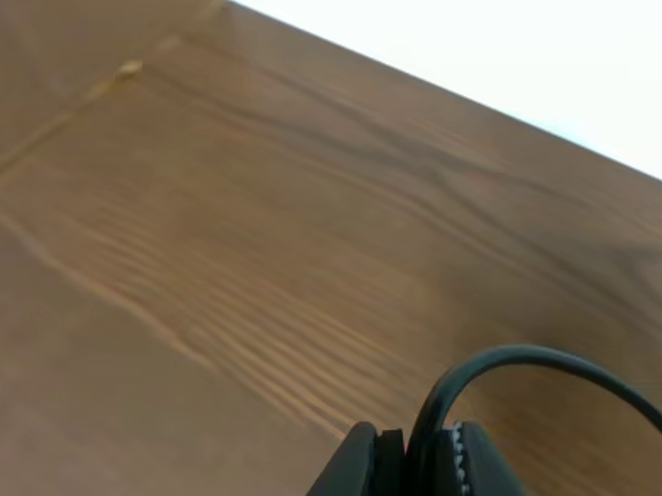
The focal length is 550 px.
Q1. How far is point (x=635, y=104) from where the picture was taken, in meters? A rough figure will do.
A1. 0.43 meters

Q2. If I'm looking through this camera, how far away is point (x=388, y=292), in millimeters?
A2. 439 millimeters

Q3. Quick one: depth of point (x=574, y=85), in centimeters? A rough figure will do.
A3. 46 centimeters

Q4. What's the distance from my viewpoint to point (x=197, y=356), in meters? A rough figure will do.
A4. 0.43 meters

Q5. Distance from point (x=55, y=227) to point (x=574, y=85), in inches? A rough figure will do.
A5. 18 inches

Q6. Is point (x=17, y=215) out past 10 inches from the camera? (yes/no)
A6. yes

